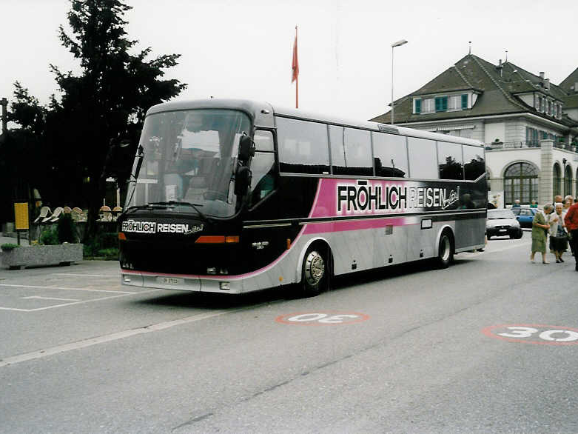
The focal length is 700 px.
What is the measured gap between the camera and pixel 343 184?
13514 millimetres

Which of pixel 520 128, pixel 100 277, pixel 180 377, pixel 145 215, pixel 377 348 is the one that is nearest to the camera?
pixel 180 377

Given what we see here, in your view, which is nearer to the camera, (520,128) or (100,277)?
(100,277)

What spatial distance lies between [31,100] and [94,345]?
59.3ft

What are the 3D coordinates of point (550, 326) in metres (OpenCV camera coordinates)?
(3.40, 1.43, 9.04)

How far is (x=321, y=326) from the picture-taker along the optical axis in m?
9.19

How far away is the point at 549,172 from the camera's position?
5685 centimetres

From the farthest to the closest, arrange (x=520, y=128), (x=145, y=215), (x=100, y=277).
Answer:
(x=520, y=128)
(x=100, y=277)
(x=145, y=215)

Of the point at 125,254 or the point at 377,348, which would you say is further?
the point at 125,254

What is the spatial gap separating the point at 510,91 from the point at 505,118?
539 cm

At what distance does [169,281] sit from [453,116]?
181 feet

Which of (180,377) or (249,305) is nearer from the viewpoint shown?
(180,377)

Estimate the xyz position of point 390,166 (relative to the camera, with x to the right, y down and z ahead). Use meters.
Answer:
(2.24, -1.12, 15.35)

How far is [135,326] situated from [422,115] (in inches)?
2280

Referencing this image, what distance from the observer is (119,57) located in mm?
24358

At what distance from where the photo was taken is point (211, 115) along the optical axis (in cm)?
1110

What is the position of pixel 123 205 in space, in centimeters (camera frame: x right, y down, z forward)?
(-277, -19, 1174)

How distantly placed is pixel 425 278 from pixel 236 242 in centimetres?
626

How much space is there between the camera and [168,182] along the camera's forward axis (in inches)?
433

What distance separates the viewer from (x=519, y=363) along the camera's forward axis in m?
6.94

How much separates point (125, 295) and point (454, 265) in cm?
945

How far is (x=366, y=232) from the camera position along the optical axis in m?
14.4

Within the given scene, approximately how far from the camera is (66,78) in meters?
24.3
